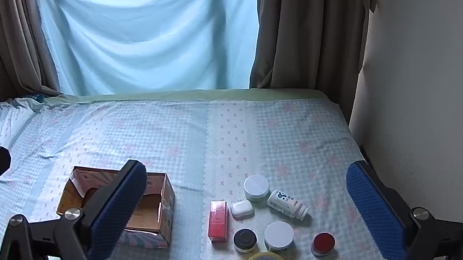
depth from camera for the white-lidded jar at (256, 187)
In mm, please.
Roughly 602 millimetres from the viewpoint.
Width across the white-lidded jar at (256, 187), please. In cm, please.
Best guess: 6.9 centimetres.
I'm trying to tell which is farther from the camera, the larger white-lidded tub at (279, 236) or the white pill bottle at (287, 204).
The white pill bottle is the more distant one.
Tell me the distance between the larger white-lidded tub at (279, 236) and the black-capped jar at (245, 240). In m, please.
I get 0.079 metres.
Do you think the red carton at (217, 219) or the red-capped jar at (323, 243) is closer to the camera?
I'd say the red-capped jar.
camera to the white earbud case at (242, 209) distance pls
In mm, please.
570 millimetres or so.
